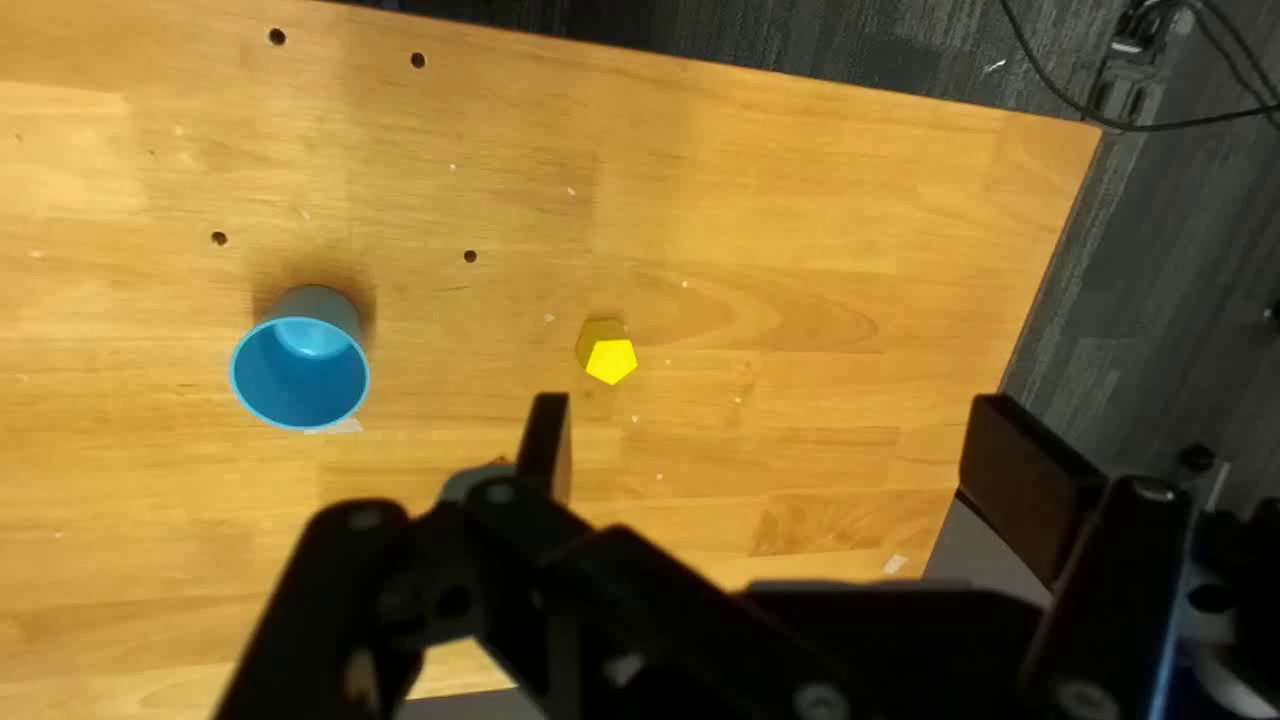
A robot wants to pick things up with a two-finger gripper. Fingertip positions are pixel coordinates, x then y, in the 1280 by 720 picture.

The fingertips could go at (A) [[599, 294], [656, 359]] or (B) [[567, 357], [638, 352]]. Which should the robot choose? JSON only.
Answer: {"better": "B", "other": "slips"}

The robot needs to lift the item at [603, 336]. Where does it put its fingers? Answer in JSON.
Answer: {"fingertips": [[569, 369], [638, 331]]}

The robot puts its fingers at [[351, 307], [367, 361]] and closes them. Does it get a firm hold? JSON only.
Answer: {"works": false, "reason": "finger_hits_object"}

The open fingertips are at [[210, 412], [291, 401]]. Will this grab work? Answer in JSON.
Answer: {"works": false, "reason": "finger_hits_object"}

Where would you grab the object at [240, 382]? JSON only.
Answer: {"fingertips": [[209, 385], [287, 353]]}

